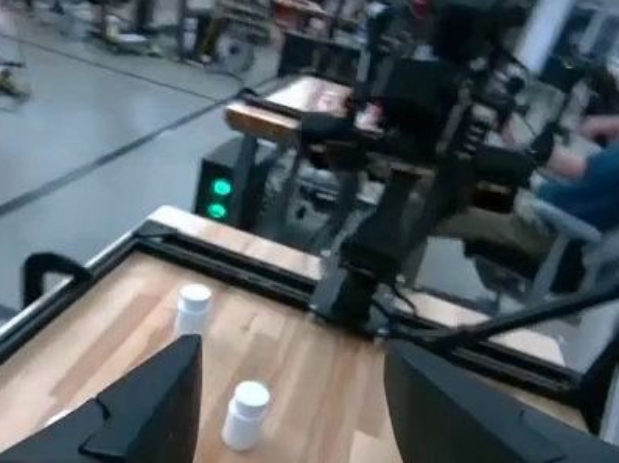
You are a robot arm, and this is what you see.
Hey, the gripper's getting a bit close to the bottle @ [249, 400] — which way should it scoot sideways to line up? left
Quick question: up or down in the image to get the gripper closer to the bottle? down
